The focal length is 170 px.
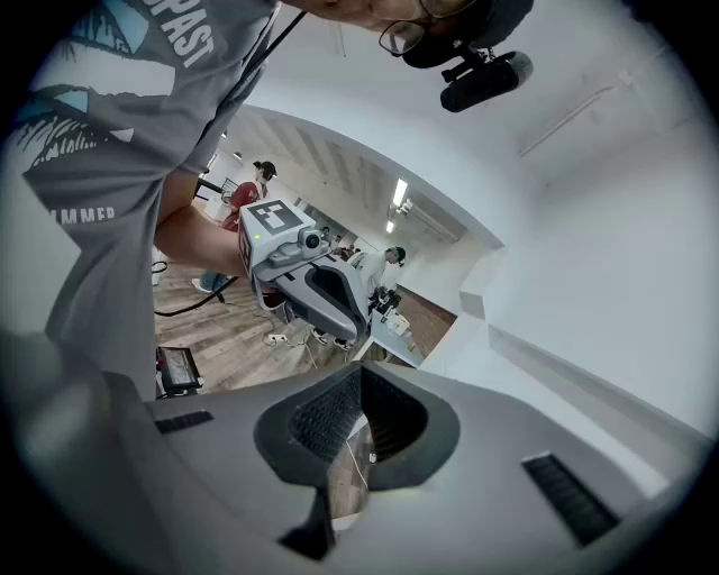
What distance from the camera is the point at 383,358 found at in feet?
9.69

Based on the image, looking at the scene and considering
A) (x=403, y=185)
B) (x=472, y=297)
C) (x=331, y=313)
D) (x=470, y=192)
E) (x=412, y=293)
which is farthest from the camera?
(x=412, y=293)

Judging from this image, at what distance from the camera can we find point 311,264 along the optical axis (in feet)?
0.67

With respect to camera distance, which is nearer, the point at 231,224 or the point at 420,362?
the point at 231,224

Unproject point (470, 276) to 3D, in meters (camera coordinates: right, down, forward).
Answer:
(1.055, -0.085, 1.511)

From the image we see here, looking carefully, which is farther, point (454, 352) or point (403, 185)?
point (403, 185)

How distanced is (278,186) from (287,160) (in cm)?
129.1

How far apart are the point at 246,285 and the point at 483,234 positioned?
9.892 ft

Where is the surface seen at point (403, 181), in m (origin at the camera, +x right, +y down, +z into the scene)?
(0.364, -0.928, 1.353)

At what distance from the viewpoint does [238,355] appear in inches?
48.91

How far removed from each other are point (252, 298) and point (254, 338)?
2.632 ft

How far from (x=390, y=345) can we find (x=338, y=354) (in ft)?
3.04

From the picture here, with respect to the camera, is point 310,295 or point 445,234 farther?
point 445,234

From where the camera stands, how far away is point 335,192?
6.08m

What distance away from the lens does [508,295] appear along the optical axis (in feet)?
3.68

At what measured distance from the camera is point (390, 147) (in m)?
1.15

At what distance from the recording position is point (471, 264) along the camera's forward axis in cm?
213.9

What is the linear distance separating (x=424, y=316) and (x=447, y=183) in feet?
7.33

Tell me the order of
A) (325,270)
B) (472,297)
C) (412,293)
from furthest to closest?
(412,293) → (472,297) → (325,270)

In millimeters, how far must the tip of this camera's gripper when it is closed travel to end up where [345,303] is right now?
86

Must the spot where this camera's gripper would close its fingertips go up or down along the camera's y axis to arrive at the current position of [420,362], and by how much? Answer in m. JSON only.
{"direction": "down", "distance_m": 0.833}

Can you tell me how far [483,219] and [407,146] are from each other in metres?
0.86

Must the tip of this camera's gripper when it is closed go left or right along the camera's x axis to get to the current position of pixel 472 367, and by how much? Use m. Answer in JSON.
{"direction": "right", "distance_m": 0.904}

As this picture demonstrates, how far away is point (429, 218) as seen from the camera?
3063 mm

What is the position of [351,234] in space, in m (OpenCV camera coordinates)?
(-0.450, -1.951, 6.274)

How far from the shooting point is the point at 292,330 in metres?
2.15

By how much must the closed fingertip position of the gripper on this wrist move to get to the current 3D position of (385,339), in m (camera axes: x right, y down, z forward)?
(0.269, 0.566, 1.769)
